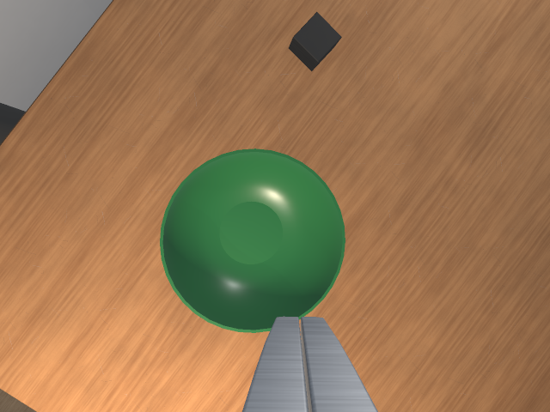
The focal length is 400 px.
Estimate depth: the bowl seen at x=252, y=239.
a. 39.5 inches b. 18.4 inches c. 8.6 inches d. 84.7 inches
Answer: b.
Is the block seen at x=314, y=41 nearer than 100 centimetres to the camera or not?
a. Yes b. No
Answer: a.
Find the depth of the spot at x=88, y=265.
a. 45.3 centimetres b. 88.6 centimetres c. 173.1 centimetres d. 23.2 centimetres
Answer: a.
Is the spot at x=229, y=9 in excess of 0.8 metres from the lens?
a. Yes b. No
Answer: b.
